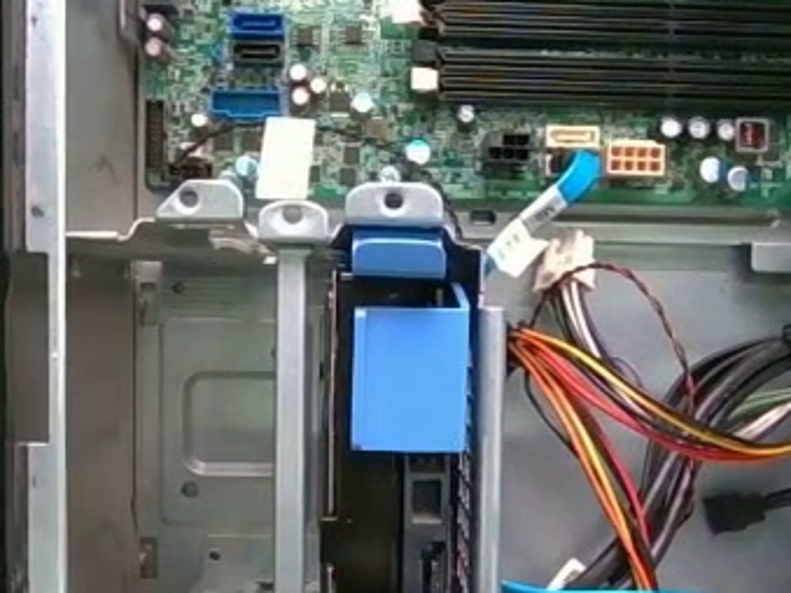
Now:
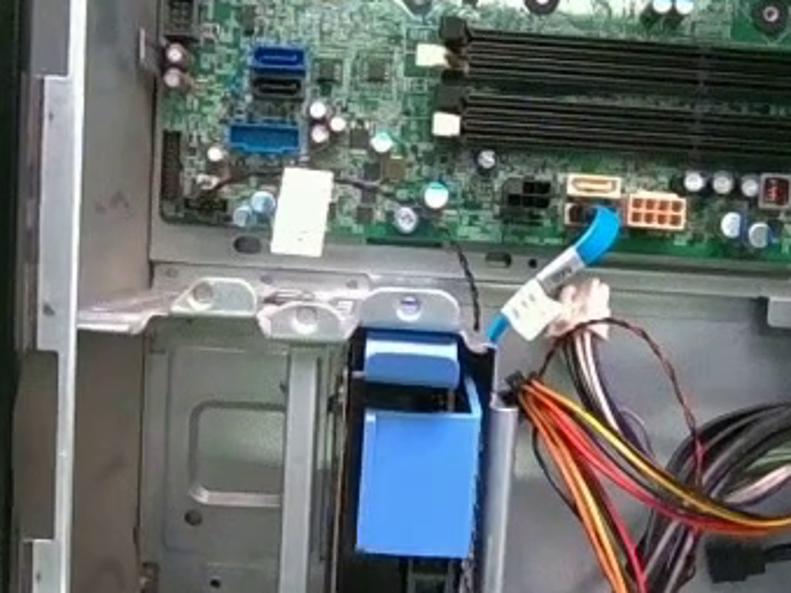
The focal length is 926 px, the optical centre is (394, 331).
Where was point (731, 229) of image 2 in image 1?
[710, 174]
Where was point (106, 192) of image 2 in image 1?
[91, 154]
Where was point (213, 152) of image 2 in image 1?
[196, 119]
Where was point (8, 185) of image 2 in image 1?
out of view
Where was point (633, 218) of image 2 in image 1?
[613, 166]
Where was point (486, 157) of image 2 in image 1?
[465, 112]
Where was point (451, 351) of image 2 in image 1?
[437, 243]
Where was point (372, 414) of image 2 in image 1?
[361, 310]
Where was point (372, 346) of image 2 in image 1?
[358, 243]
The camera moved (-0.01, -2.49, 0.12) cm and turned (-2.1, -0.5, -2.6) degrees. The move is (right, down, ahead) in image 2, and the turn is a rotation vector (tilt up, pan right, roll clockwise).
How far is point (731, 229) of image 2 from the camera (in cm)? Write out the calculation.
Same point in image 1: (710, 174)
Lens distortion: small
With the camera's turn undone = (710, 174) rotated by (2.1, 0.5, 2.6) degrees = (729, 153)
Parallax in y = 153 − 229 = -76 px
Pixels from centre = 153 − 331 = -178 px
Depth = (focal length × move down − pixels from centre × move ahead) / parallax = (926 × (-2.49) − (-178) × 0.12) / (-76) = (-2305.74 − (-21.36)) / (-76) = -2284.38 / (-76) = 30.1 cm
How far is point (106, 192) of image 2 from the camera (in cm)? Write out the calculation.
Same point in image 1: (91, 154)
Lens distortion: small
With the camera's turn undone = (91, 154) rotated by (2.1, 0.5, 2.6) degrees = (107, 106)
Parallax in y = 106 − 192 = -86 px
Pixels from centre = 106 − 331 = -225 px
Depth = (focal length × move down − pixels from centre × move ahead) / parallax = (926 × (-2.49) − (-225) × 0.12) / (-86) = (-2305.74 − (-27)) / (-86) = -2278.74 / (-86) = 26.5 cm
